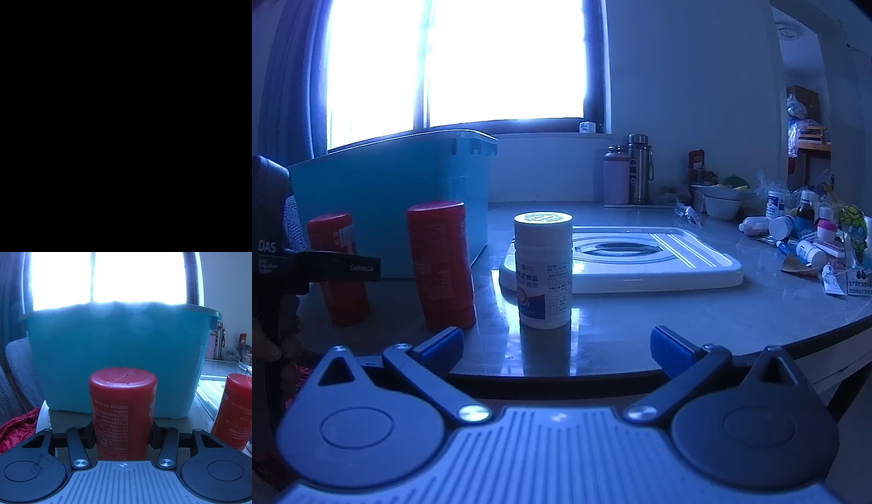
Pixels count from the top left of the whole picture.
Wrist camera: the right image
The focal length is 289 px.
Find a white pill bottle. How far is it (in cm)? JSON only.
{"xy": [545, 268], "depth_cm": 21.4}
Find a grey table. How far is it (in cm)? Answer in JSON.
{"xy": [639, 318], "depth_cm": 24.8}
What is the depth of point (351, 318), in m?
0.226
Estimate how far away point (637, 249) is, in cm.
40.0
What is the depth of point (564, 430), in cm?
5.0
